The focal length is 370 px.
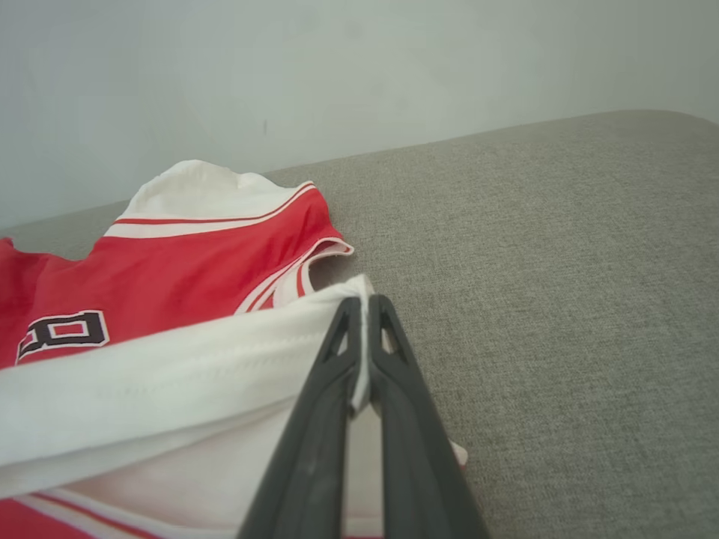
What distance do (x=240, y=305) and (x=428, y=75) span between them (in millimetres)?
382

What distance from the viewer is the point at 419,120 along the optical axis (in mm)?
470

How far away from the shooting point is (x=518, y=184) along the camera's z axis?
242 mm

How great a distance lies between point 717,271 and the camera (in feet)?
0.550

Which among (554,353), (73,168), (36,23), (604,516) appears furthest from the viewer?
(73,168)

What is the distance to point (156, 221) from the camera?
0.247 m

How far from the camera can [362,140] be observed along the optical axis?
0.490 m

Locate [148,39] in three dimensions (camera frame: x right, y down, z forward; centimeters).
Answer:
(-23.8, -26.1, 41.4)

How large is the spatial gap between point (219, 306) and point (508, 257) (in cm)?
15.3

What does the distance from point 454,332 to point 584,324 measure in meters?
0.057

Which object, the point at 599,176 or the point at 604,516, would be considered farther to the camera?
the point at 599,176

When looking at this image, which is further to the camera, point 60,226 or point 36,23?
point 36,23

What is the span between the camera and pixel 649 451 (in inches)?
4.75

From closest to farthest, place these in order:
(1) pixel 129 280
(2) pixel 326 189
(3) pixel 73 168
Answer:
(1) pixel 129 280, (2) pixel 326 189, (3) pixel 73 168

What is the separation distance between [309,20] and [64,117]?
0.338 meters

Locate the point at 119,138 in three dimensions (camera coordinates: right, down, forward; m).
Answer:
(-0.315, -0.172, 0.488)

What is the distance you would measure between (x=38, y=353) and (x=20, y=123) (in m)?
0.466

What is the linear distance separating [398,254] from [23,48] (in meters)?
0.525

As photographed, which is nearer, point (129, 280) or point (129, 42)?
point (129, 280)

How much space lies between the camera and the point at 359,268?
0.667ft

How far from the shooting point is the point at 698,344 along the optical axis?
0.143 metres

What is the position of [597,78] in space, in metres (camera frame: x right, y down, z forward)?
(0.292, -0.236, 0.428)

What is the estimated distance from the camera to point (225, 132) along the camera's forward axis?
484mm
